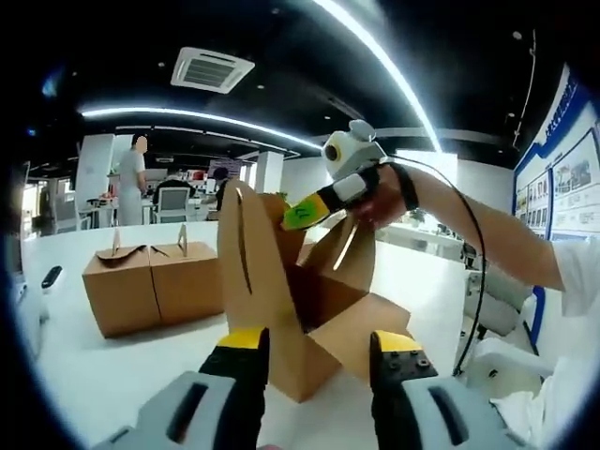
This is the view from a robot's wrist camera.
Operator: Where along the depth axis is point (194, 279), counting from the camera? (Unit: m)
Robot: Roughly 0.20 m.
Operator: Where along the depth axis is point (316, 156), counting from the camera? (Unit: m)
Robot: Roughly 5.07 m.
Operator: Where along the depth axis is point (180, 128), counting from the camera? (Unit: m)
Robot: Roughly 3.21 m.
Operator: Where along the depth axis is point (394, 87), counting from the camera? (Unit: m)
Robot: Roughly 2.00 m.
